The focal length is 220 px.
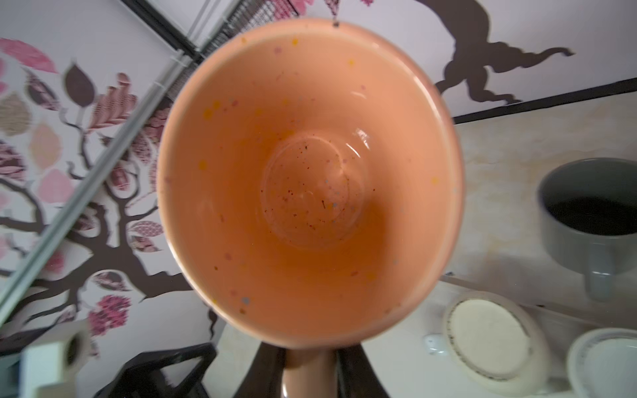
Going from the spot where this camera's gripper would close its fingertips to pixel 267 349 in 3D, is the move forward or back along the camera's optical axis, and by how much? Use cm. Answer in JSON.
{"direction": "back", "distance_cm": 2.9}

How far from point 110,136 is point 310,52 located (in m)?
0.659

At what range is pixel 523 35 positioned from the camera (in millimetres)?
353

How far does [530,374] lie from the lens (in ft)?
0.643

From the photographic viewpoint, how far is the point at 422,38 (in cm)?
41.5

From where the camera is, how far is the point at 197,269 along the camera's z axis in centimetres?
6.5

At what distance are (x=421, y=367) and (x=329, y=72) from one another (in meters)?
0.398

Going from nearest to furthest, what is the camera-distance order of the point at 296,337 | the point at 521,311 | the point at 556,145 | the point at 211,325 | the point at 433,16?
the point at 296,337, the point at 521,311, the point at 556,145, the point at 433,16, the point at 211,325

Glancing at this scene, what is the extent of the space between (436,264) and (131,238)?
2.284ft

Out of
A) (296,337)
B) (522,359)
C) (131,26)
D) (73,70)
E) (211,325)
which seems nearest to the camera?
(296,337)

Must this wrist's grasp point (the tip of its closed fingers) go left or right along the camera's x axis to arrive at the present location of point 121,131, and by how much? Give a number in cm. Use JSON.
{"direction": "left", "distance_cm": 43.9}

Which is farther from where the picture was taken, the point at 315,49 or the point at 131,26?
the point at 131,26

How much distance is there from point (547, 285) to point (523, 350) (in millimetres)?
129

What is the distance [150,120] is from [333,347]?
70.0 centimetres

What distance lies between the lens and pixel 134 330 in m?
0.561

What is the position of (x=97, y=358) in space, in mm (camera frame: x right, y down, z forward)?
(-489, 368, 514)

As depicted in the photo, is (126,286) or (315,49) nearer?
(315,49)

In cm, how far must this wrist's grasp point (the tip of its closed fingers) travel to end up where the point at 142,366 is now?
24.4

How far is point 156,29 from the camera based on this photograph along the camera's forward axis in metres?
0.571

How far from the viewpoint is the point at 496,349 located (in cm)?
21.5

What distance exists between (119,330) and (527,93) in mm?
997

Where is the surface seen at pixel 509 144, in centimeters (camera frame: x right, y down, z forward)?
(34.5, -7.1, 38.2)

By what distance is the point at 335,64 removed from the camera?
2.74 inches

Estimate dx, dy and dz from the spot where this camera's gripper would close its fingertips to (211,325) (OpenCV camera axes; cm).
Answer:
(-30.0, 34.4, 59.1)

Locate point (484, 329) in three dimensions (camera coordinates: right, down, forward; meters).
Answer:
(0.179, 0.135, 0.227)

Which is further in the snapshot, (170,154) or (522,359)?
(522,359)

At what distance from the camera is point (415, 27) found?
408 millimetres
